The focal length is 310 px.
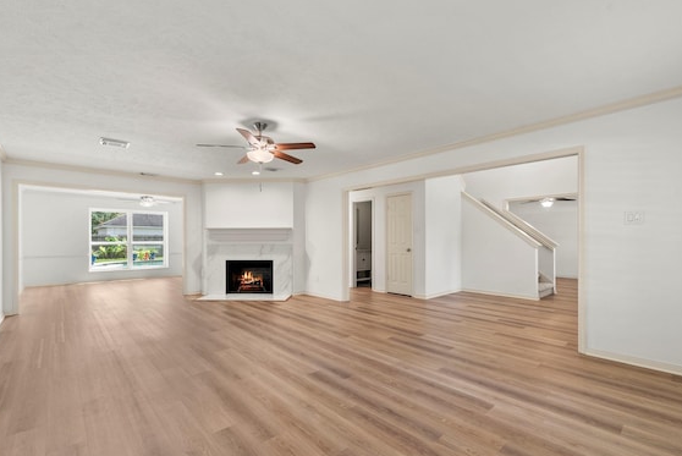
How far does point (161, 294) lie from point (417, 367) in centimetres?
620

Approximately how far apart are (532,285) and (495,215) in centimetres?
160

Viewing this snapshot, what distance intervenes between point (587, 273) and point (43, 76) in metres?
5.31

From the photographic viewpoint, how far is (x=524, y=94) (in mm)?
2931

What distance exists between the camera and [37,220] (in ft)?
26.5

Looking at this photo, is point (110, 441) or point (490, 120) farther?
point (490, 120)

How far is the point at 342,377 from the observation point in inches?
108

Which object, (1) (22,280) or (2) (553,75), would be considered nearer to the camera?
(2) (553,75)

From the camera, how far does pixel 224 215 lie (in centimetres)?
671

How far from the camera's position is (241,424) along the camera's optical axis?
2.04 m

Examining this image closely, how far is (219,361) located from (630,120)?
4729 mm

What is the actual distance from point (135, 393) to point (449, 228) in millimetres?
6207

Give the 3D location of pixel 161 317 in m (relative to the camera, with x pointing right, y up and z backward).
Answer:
(-2.83, -1.41, -4.87)

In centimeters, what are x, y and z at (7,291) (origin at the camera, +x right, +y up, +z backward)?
(-537, -103, -496)

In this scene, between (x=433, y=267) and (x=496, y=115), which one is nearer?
(x=496, y=115)

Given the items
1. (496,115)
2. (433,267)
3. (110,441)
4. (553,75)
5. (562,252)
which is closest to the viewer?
(110,441)

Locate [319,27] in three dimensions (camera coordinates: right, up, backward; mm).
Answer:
(-134, 1233, -1967)

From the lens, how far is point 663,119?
296 centimetres

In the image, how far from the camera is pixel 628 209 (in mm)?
3105

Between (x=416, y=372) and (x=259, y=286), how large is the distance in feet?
15.0

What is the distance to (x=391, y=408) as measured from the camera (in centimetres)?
223

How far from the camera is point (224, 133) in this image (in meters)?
3.86

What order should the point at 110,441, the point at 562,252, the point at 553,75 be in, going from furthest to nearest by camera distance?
1. the point at 562,252
2. the point at 553,75
3. the point at 110,441
